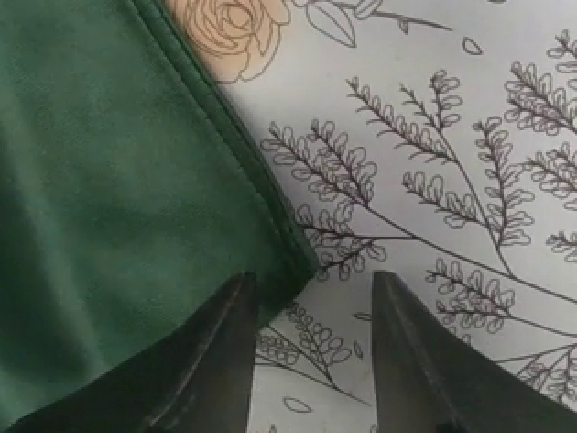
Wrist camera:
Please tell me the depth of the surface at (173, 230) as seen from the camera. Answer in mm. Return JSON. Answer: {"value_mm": 155}
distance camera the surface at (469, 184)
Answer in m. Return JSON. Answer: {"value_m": 0.143}
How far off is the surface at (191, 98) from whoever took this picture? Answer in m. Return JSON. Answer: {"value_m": 0.149}
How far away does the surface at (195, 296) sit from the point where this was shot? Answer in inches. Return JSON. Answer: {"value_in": 6.2}
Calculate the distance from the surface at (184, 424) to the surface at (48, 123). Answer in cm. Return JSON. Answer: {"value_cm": 9.3}
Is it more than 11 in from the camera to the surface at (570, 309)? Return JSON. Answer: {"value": false}
